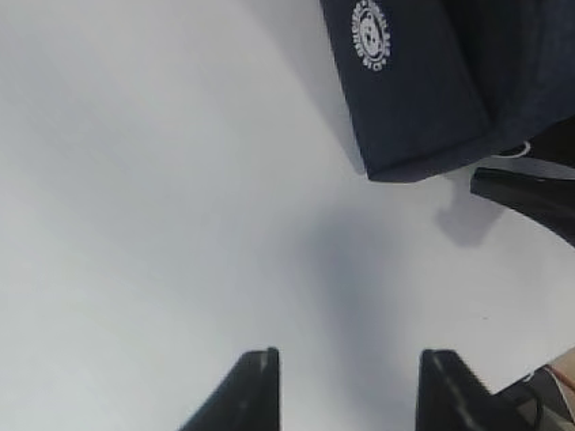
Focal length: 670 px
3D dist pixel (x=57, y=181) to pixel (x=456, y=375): 297mm
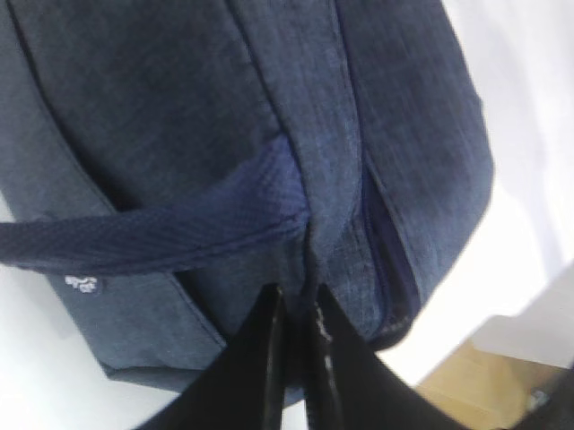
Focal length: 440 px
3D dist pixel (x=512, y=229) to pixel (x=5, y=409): 475mm
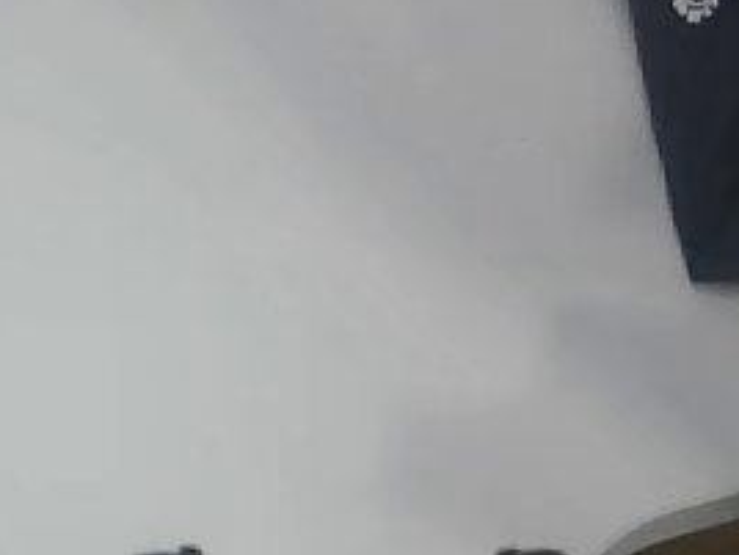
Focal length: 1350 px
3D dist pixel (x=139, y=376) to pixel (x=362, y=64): 132mm
